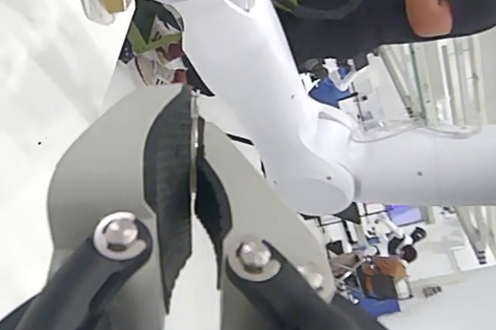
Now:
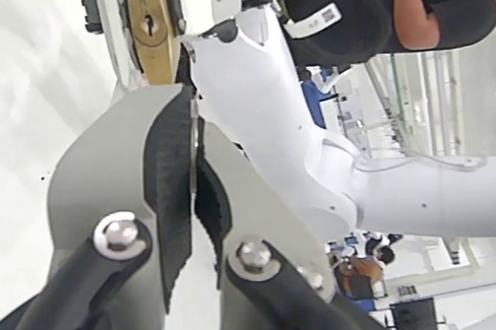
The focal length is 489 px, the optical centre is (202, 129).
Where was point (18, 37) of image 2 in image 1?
[17, 11]
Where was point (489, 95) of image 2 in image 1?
out of view
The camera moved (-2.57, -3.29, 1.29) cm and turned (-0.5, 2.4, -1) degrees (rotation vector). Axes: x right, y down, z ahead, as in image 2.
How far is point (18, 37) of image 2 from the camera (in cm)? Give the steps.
Same point in image 1: (17, 11)
Lens distortion: small
Corrected for the turn = (17, 11) rotated by (0.5, -2.4, 1) degrees = (-5, 1)
Shift in y = 1 - 37 = -36 px
Pixels from centre = 1 - 129 = -128 px
Depth = (focal length * move down - pixels from centre * move ahead) / shift = (489 * (-3.29) - (-128) * 1.29) / (-36) = (-1608.81 - (-165.12)) / (-36) = -1443.69 / (-36) = 40.1 cm
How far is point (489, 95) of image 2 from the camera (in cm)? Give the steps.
Same point in image 1: out of view, so can't triangulate
Estimated depth: about 562.9 cm
